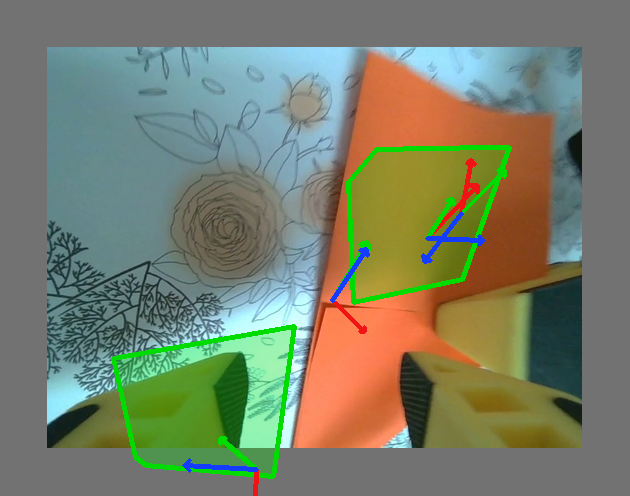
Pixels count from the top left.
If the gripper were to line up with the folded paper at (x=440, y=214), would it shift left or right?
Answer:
right
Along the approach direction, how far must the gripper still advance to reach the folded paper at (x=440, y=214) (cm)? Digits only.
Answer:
7.5
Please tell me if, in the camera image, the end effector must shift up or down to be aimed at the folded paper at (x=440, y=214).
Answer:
up
